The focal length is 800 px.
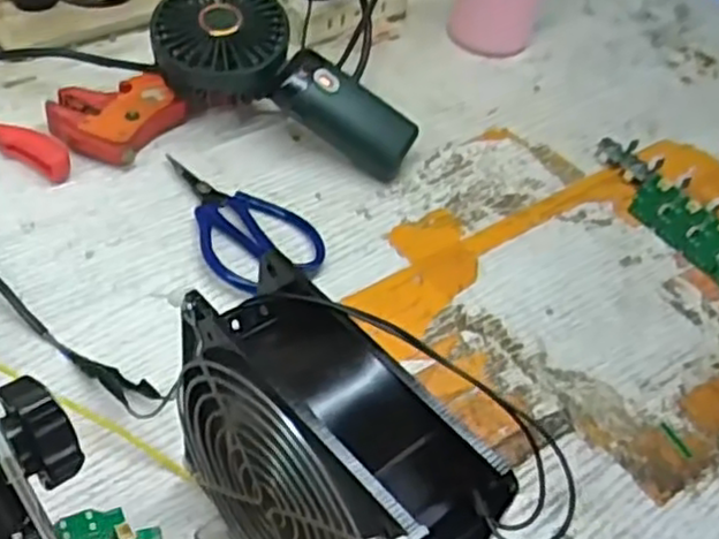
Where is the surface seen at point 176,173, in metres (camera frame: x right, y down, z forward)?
(-0.114, -0.060, 0.489)

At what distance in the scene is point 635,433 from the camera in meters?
0.412

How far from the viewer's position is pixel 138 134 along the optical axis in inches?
19.36

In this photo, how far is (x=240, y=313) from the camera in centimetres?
27.9

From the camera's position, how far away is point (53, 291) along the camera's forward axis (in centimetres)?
41.4

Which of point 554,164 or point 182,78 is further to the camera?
point 554,164

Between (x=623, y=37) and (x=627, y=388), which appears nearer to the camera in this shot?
(x=627, y=388)

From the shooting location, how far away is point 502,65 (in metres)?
0.626

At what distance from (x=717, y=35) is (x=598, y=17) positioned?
0.313 feet

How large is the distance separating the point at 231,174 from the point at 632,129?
11.37 inches

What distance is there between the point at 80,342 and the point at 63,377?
0.92 inches

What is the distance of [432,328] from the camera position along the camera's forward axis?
0.439m

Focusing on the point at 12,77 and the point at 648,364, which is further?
the point at 12,77

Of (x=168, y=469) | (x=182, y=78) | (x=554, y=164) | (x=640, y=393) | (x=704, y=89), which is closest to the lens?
(x=168, y=469)

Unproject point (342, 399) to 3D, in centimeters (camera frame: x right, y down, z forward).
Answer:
(-0.6, 4.0, 24.7)

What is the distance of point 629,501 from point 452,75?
13.37 inches

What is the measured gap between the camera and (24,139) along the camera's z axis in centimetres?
47.2

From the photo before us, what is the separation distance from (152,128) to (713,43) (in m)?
0.466

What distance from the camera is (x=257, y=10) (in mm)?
507

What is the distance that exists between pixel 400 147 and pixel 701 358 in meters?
0.207

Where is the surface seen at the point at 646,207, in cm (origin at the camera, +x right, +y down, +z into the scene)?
(17.6, -3.8, 52.0)

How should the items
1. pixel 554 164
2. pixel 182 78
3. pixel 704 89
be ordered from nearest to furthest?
pixel 182 78, pixel 554 164, pixel 704 89

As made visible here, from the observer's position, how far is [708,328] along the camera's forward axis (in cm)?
47.0
